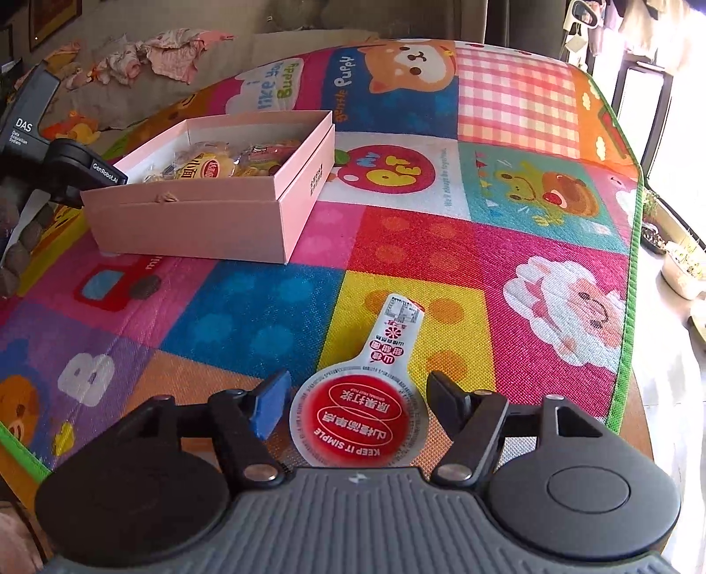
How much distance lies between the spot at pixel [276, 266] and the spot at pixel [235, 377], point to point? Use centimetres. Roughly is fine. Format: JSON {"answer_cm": 9}
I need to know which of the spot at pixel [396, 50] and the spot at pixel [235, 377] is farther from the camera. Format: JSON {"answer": "spot at pixel [396, 50]"}
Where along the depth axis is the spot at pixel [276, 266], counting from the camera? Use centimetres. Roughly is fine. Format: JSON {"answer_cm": 23}
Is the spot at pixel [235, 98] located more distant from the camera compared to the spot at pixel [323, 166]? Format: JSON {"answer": true}
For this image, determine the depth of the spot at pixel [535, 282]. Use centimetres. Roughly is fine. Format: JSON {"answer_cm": 23}
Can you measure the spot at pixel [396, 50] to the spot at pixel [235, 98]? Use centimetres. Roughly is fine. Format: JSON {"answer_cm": 27}
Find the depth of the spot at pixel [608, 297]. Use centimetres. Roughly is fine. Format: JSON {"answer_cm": 22}
